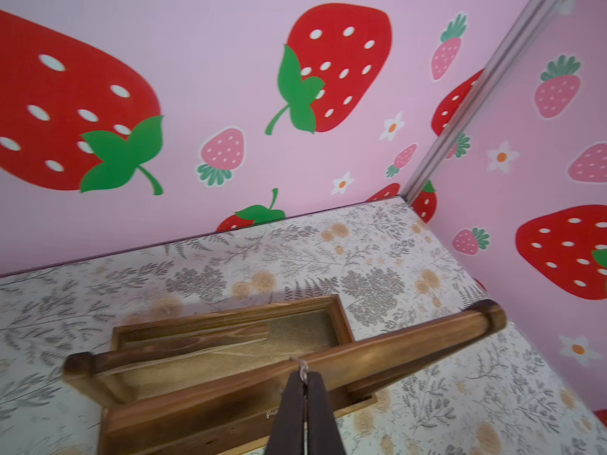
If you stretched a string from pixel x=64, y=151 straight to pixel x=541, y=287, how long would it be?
About 32.3 inches
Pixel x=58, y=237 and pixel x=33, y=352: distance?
About 5.2 inches
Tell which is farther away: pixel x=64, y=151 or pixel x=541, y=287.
Pixel x=541, y=287
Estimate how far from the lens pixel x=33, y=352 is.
About 11.3 inches
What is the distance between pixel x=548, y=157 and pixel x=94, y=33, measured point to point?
About 27.4 inches
